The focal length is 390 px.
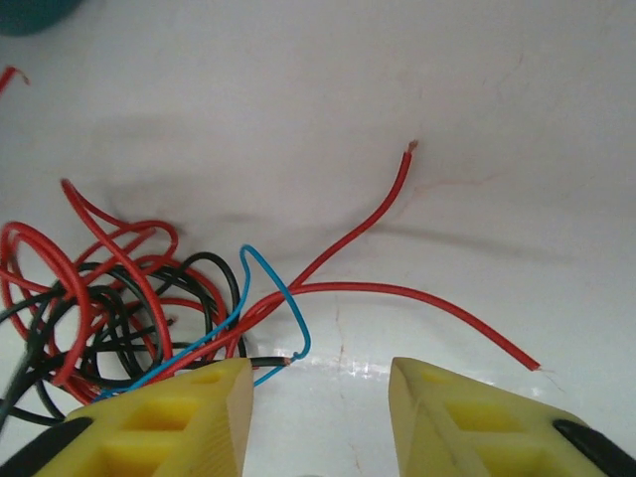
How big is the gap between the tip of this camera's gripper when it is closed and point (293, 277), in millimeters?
80

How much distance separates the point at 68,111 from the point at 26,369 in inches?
4.71

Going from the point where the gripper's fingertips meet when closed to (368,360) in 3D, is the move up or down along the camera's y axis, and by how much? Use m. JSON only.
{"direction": "down", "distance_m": 0.019}

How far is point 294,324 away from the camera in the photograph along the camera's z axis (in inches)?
6.91

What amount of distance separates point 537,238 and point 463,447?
0.107 meters

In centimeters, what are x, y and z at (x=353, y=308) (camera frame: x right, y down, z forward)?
(1.6, 3.0, 16.6)

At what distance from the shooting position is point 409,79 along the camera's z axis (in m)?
0.143

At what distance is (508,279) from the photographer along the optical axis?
14.6cm

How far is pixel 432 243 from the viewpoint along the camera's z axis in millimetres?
152

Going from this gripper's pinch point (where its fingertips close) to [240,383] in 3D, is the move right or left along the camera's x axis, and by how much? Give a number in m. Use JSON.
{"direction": "left", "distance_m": 0.017}

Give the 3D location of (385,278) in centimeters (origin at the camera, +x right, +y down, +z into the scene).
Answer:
(2.8, 1.6, 16.0)

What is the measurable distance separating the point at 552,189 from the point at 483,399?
96 mm

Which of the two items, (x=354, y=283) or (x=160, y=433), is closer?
(x=160, y=433)

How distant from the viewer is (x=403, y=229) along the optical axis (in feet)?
0.505

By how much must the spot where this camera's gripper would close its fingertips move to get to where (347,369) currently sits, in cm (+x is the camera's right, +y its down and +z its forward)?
(1.2, 2.4, 7.9)

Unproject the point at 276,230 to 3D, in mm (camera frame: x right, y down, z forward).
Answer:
(-17, -4, 170)

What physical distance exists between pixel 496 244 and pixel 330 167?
2.76 inches

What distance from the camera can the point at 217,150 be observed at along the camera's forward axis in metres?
0.171

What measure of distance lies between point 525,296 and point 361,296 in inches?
2.46

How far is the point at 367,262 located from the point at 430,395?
91mm

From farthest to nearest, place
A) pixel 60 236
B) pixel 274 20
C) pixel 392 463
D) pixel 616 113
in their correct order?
1. pixel 60 236
2. pixel 392 463
3. pixel 274 20
4. pixel 616 113

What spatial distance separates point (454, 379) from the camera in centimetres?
7.9

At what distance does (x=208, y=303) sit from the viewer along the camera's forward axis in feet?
0.594

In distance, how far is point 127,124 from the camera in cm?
18.1

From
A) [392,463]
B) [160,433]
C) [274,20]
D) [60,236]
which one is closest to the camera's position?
[160,433]

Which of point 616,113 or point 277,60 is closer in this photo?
point 616,113

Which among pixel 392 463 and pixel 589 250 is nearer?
pixel 589 250
